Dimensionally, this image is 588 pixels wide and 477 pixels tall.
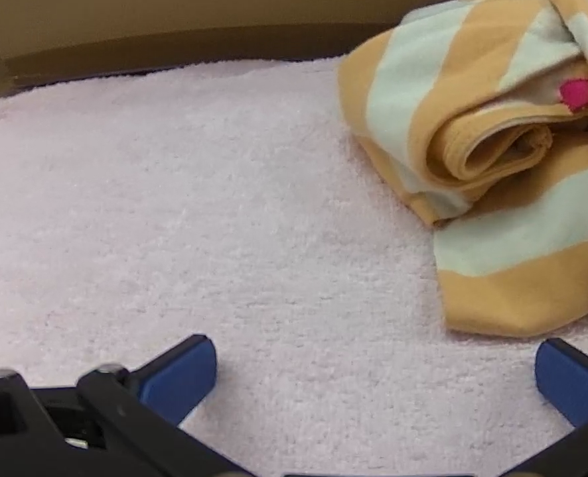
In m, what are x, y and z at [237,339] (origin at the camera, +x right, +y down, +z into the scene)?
(-0.019, 0.033, 0.159)

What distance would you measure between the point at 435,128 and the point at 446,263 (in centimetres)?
4.7

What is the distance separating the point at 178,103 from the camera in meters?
0.262

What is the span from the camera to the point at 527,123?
0.153m

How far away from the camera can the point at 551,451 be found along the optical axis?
0.212 feet

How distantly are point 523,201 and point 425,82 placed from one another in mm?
55

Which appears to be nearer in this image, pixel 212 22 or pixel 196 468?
pixel 196 468

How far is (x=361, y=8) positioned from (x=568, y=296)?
9.16 inches

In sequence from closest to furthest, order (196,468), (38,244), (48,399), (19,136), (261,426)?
1. (196,468)
2. (48,399)
3. (261,426)
4. (38,244)
5. (19,136)

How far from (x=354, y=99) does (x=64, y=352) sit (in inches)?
5.79

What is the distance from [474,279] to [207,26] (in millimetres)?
266

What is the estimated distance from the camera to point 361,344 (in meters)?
0.151

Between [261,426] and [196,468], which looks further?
[261,426]

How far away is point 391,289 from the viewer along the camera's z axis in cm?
16.3

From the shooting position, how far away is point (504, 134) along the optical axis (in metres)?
0.153

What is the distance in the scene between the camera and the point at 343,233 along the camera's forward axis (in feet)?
0.600

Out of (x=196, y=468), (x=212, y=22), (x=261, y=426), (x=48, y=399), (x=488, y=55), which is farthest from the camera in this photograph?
(x=212, y=22)

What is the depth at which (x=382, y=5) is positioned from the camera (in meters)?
0.288

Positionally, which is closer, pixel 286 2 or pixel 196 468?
pixel 196 468

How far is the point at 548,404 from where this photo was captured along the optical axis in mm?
126

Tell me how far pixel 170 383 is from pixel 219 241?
0.082 metres

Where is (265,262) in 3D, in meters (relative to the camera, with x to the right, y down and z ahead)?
(-0.010, 0.009, 0.179)

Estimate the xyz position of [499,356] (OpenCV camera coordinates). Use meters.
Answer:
(0.062, 0.037, 0.139)
